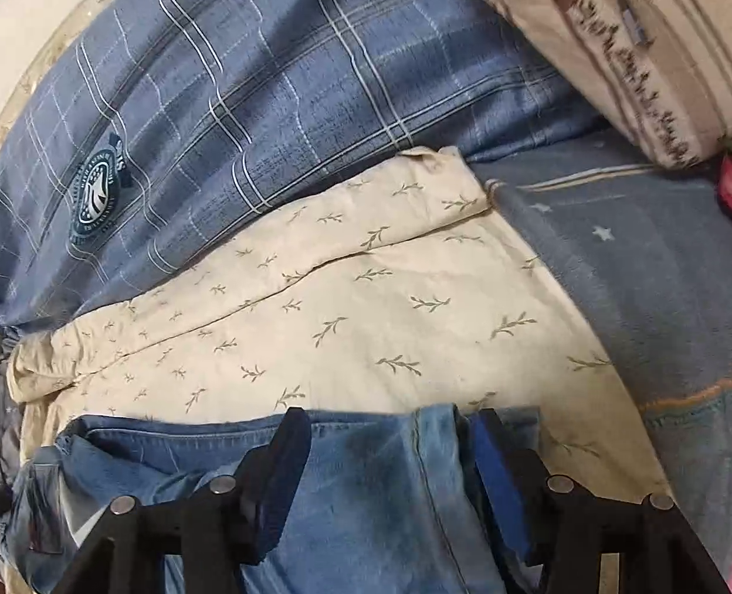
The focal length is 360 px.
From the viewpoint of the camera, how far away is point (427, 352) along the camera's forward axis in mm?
202

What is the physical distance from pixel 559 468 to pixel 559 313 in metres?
0.087

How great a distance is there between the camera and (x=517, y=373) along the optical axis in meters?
0.172

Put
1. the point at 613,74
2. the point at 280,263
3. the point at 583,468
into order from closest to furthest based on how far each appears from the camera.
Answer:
the point at 583,468 < the point at 613,74 < the point at 280,263

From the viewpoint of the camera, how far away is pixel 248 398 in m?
0.240

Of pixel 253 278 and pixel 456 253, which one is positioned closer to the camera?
pixel 456 253

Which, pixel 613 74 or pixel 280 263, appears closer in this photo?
pixel 613 74

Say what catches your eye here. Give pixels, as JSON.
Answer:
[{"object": "striped pillow", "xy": [646, 23]}, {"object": "grey-blue blanket", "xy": [704, 316]}, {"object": "jeans", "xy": [382, 550]}]

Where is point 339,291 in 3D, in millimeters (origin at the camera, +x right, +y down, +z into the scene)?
(-18, -4, 254)

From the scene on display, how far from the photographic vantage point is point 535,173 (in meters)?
0.282

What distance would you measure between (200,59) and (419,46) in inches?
9.83

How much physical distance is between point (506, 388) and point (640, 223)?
15.9 centimetres

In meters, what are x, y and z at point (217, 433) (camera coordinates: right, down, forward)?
(-0.104, 0.093, 0.223)

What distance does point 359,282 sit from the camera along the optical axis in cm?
25.2

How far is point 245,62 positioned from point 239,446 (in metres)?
0.366

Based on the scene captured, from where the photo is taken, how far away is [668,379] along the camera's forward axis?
0.429ft

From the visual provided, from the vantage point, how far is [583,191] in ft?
0.782

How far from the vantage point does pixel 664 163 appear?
194 mm
